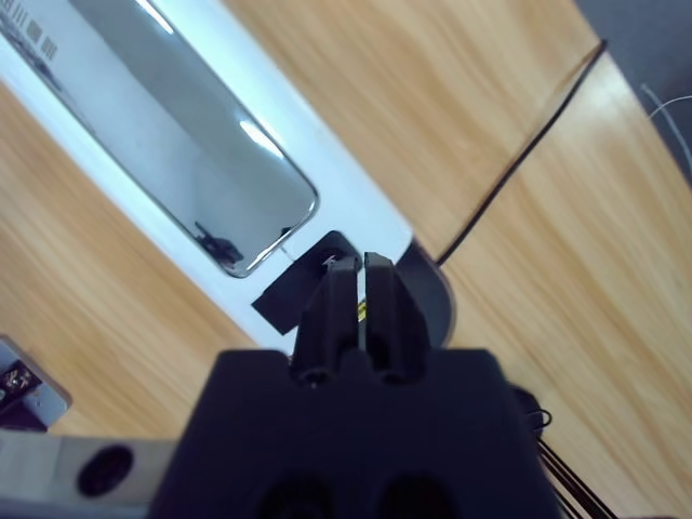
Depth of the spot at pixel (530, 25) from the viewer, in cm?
approx. 32.3 centimetres

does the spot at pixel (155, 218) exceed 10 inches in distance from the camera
no

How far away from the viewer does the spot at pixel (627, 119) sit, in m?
approx. 0.343 metres

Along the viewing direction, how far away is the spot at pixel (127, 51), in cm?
approx. 11.4 centimetres

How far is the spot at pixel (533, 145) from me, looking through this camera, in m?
approx. 0.339 metres

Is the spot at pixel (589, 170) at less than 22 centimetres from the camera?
no

